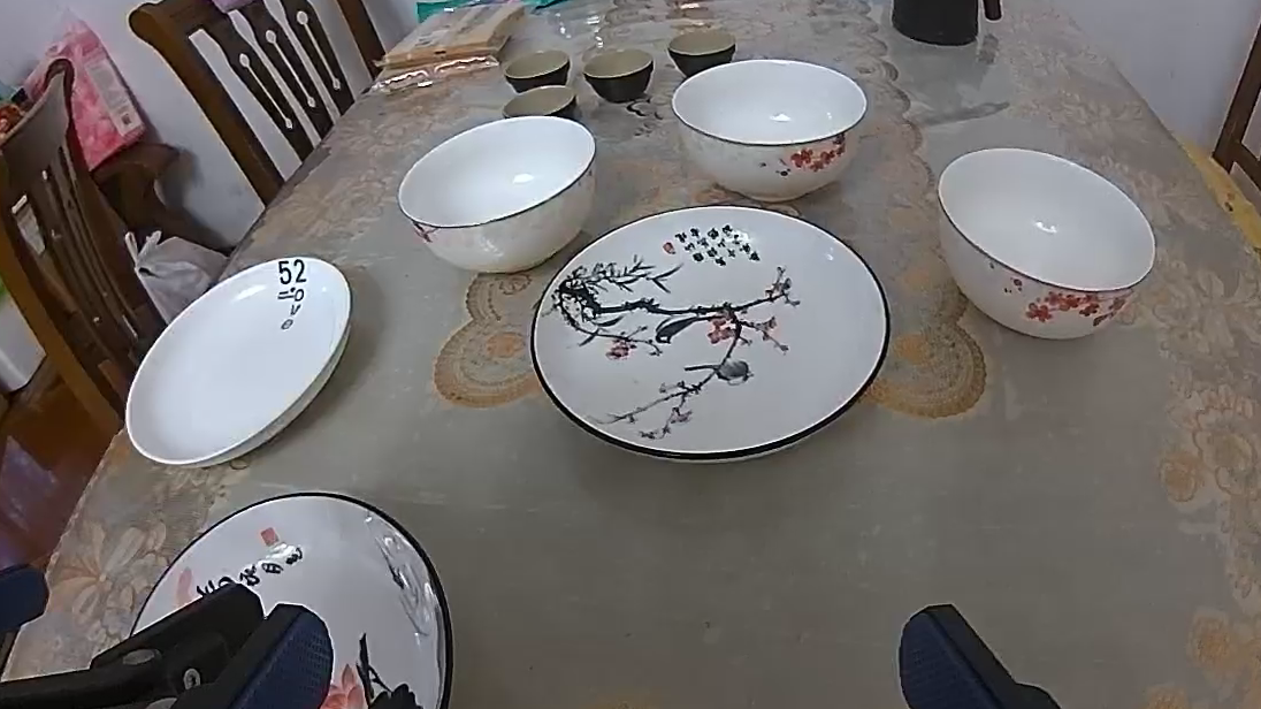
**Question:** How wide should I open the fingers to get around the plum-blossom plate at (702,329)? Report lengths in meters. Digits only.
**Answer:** 0.18

